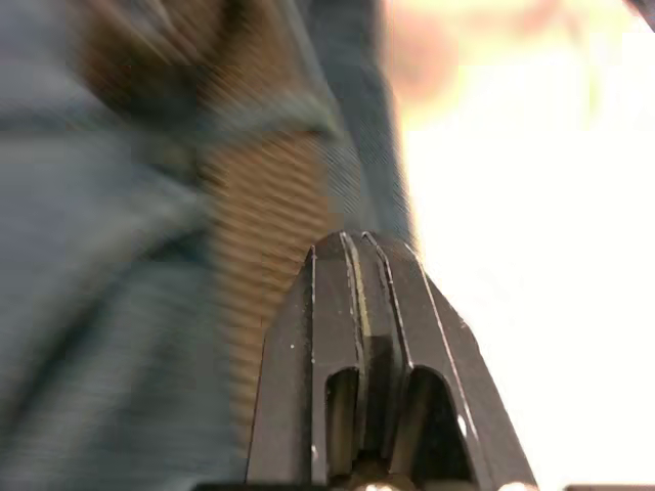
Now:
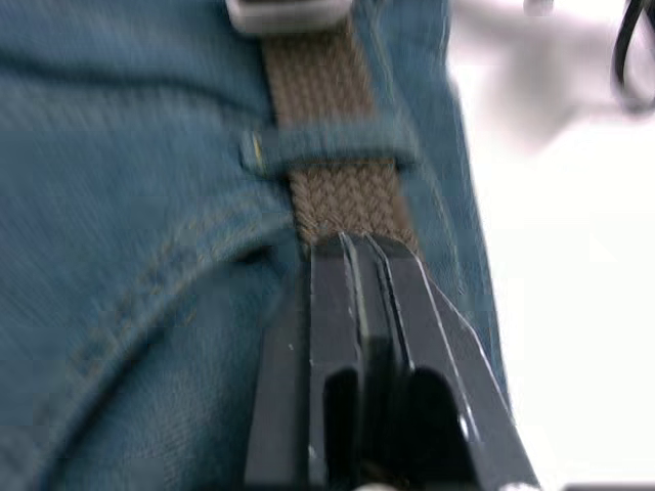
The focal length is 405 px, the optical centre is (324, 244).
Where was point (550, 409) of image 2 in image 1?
[541, 292]
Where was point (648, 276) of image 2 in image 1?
[610, 178]
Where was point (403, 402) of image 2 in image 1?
on the gripper
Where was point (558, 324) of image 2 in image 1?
[537, 227]
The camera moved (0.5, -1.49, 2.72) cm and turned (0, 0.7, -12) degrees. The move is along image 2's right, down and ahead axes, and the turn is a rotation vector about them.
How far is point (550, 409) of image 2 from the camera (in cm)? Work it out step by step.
In image 1: (541, 292)
Lens distortion: small
With the camera's turn undone = (541, 292) rotated by (0, -0.7, 12) degrees = (520, 335)
Shift in y = 335 - 409 = -74 px
Pixels from centre = 335 - 244 = 91 px
Depth = (focal length × move down - pixels from centre × move ahead) / shift = (405 × (-1.49) - 91 × 2.72) / (-74) = (-603.45 - 247.52) / (-74) = -850.97 / (-74) = 11.5 cm
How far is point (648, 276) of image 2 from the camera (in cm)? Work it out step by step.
In image 1: (610, 178)
Lens distortion: too large to triangulate
Depth ≈ 15.1 cm
